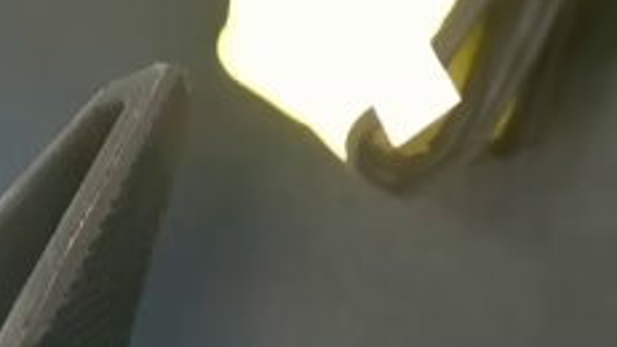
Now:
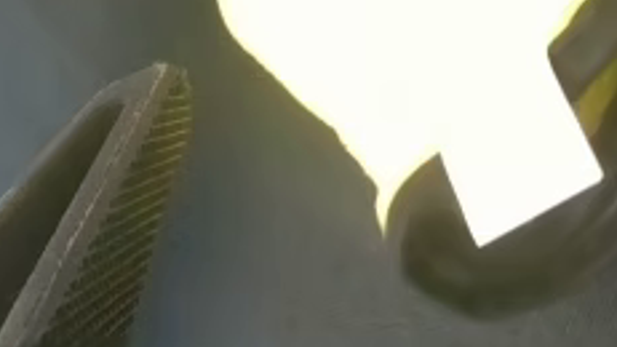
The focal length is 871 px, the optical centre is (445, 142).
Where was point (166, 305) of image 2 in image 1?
[155, 306]
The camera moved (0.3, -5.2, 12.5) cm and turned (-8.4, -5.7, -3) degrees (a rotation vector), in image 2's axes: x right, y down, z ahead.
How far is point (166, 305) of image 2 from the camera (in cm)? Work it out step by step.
In image 1: (155, 306)
Lens distortion: small
Corrected for the turn = (155, 306) rotated by (8.4, 5.7, 3) degrees = (248, 161)
Shift in y = 161 − 305 = -144 px
Pixels from centre = 161 − 142 = 19 px
Depth = (focal length × move down − pixels from centre × move ahead) ÷ shift = (871 × (-5.2) − 19 × 12.5) ÷ (-144) = (-4529.2 − 237.5) ÷ (-144) = -4766.7 ÷ (-144) = 33.1 cm
